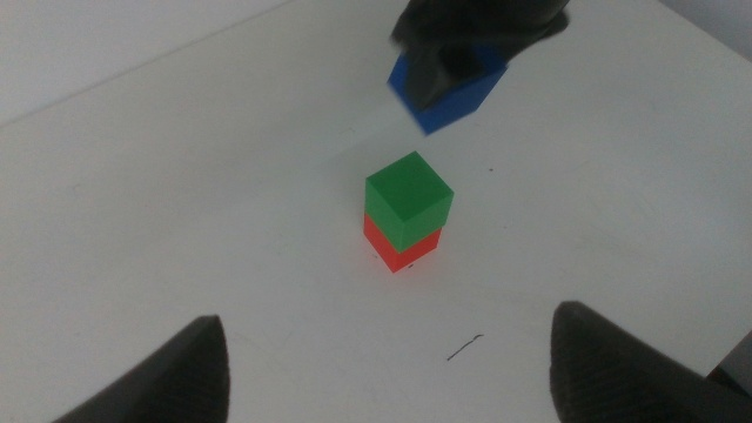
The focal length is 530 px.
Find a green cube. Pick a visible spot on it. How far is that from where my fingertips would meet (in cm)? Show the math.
Where the fingertips would meet: pixel (398, 341), depth ~ 11.9 cm
Green cube: pixel (408, 194), depth ~ 40.4 cm
Forward = object depth - fingertip depth = 40.4 - 11.9 = 28.5 cm
Right of the fingertips ~ 1.6 cm
Down from the fingertips ~ -4.4 cm
Straight-line distance = sqrt(forward**2 + right**2 + down**2) = sqrt(28.5**2 + 1.6**2 + (-4.4)**2) = 28.9 cm
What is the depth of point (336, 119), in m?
0.575
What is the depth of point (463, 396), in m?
0.422
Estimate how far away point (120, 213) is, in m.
0.512
